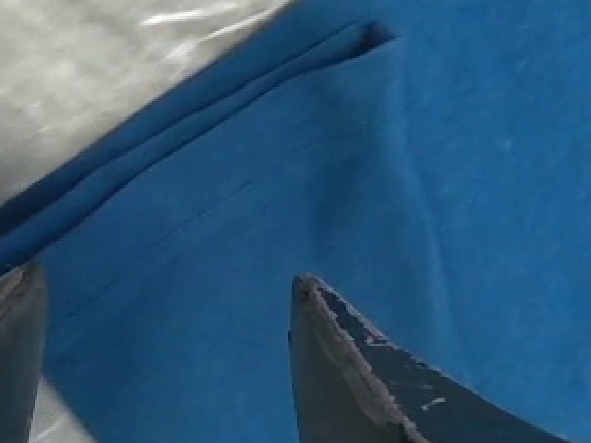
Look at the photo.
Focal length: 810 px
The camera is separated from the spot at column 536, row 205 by 27 cm.
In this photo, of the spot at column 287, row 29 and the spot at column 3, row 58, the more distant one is the spot at column 287, row 29.
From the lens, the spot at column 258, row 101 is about 20 cm away.
